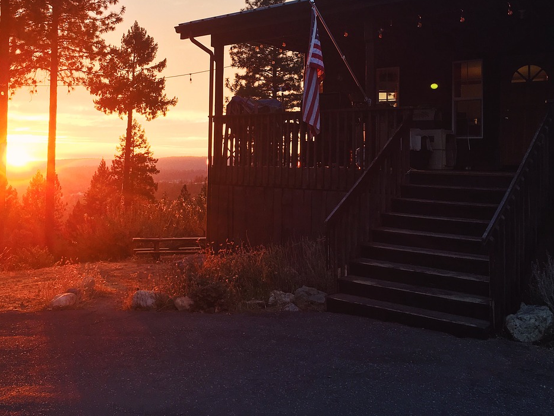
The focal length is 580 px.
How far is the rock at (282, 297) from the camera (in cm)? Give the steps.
Edges: (268, 298), (293, 298)
Physical size ≈ 34.2 cm
Size in pixels = 293 - 268 = 25 px
Distance = focal length × physical size / size in pixels = 580 × 34.2 / 25 = 793.4 cm
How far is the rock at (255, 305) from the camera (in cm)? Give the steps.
Edges: (244, 304), (266, 304)
Physical size ≈ 29.6 cm
Size in pixels = 266 - 244 = 22 px
Distance = focal length × physical size / size in pixels = 580 × 29.6 / 22 = 780.4 cm
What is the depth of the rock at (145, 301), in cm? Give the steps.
Edges: (131, 300), (157, 300)
Physical size ≈ 34.3 cm
Size in pixels = 157 - 131 = 26 px
Distance = focal length × physical size / size in pixels = 580 × 34.3 / 26 = 765.2 cm
